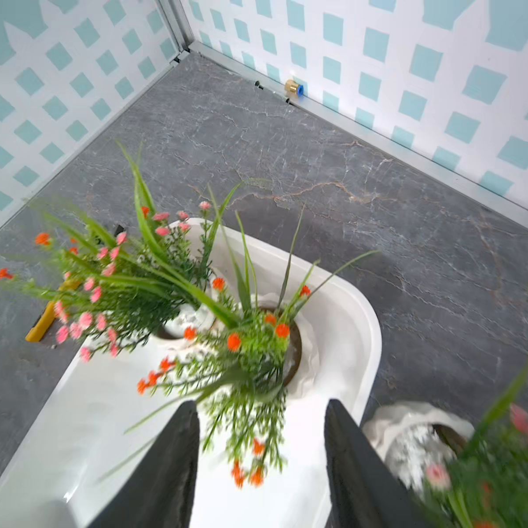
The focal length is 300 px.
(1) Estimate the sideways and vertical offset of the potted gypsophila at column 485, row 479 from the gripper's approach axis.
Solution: Right by 11.0 cm, down by 7.0 cm
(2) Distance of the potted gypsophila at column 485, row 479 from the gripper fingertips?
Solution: Approx. 13.2 cm
